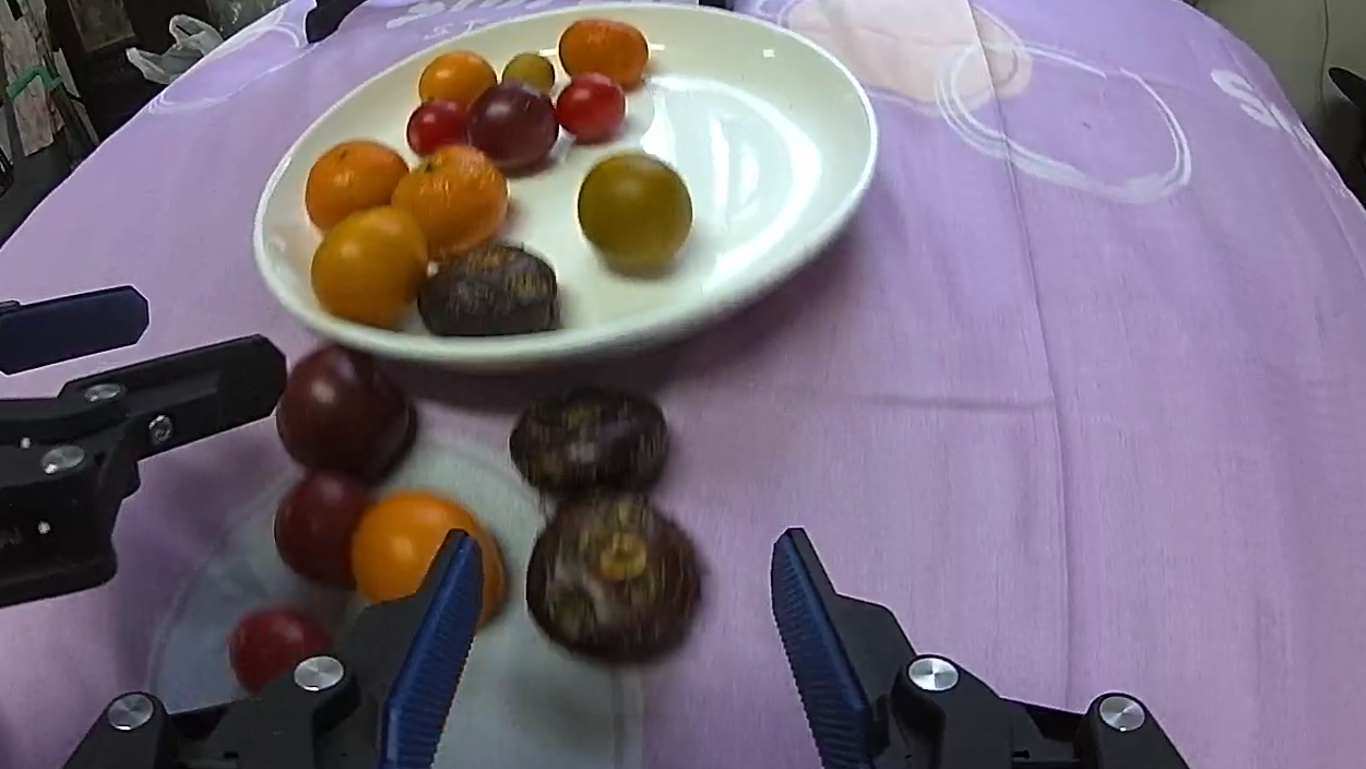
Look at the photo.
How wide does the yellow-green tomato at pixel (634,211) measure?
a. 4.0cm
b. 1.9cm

a

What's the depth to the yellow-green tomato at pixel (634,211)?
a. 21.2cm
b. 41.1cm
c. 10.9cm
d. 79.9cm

a

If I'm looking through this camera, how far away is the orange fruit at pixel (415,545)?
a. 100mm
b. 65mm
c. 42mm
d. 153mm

d

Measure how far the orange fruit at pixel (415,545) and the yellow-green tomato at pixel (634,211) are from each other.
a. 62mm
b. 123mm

b

